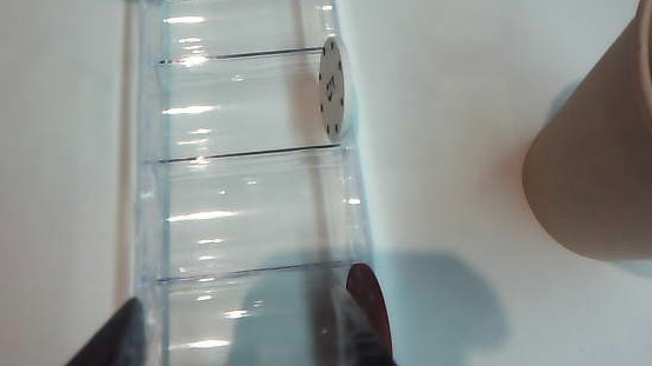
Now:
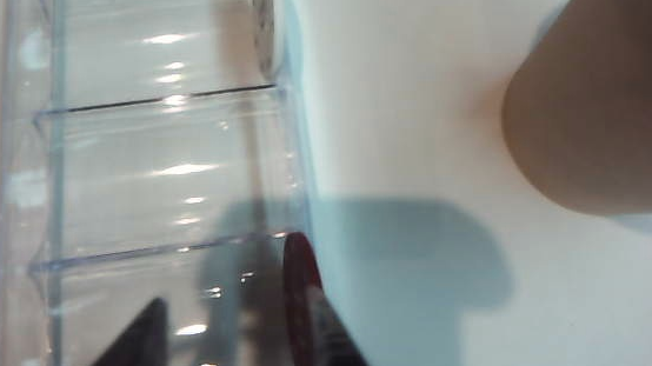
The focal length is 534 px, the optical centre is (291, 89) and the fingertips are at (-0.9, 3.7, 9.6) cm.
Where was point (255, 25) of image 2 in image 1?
[322, 95]
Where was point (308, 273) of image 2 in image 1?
[373, 293]
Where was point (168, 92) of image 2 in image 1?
[251, 148]
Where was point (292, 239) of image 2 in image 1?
[357, 267]
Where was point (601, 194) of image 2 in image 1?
[602, 244]
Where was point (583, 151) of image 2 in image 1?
[587, 208]
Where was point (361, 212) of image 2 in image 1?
[403, 260]
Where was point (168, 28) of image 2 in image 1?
[250, 95]
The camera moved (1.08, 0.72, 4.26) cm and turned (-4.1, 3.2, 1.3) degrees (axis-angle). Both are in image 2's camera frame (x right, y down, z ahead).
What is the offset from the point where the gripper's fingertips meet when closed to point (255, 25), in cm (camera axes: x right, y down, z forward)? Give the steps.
Same point in image 1: (322, 95)
Lens distortion: small
With the camera's turn undone = (322, 95) rotated by (4.1, -3.2, -1.3) degrees = (292, 56)
Shift in x = 292 - 255 = 37 px
Pixels from centre = 292 - 291 = 1 px
Depth = (focal length · move right - pixels from centre · move ahead) / shift = (534 · 1.08 - 1 · 4.26) / 37 = (576.72 - 4.26) / 37 = 572.46 / 37 = 15.5 cm
Right of the camera = (x - centre x) · depth / focal length = (255 - 291) · 15.5 / 534 = -1.0 cm
Down from the camera = (y - centre y) · depth / focal length = (25 - 89) · 15.5 / 534 = -1.9 cm
Offset = (right, down, depth) - fingertips = (-1.0, -1.9, 15.5) - (-0.9, 3.7, 9.6) = (-0.1, -5.6, 5.9) cm
Between the fingers? no
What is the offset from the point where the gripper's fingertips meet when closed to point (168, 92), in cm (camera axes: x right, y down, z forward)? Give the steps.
Same point in image 1: (251, 148)
Lens distortion: small
With the camera's turn undone = (251, 148) rotated by (4.1, -3.2, -1.3) degrees = (222, 111)
Shift in x = 222 - 168 = 54 px
Pixels from centre = 222 - 291 = -69 px
Depth = (focal length · move right - pixels from centre · move ahead) / shift = (534 · 1.08 - (-69) · 4.26) / 54 = (576.72 - (-293.94)) / 54 = 870.66 / 54 = 16.1 cm
Right of the camera = (x - centre x) · depth / focal length = (168 - 291) · 16.1 / 534 = -3.7 cm
Down from the camera = (y - centre y) · depth / focal length = (92 - 89) · 16.1 / 534 = 0.1 cm
Offset = (right, down, depth) - fingertips = (-3.7, 0.1, 16.1) - (-0.9, 3.7, 9.6) = (-2.8, -3.6, 6.5) cm
Between the fingers? no
